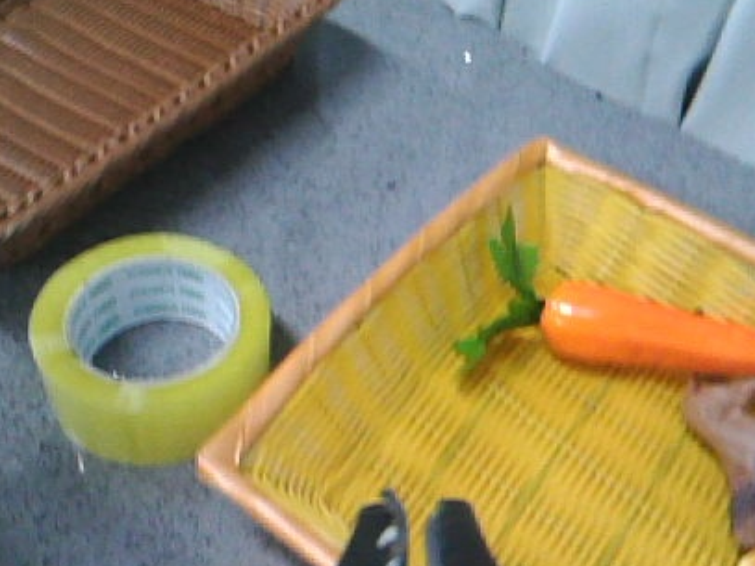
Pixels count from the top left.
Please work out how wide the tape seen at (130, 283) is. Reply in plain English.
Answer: Approximately 106 mm.
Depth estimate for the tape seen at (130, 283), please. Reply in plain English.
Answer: Looks like 469 mm.
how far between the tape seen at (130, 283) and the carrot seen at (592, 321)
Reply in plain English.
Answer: 239 mm
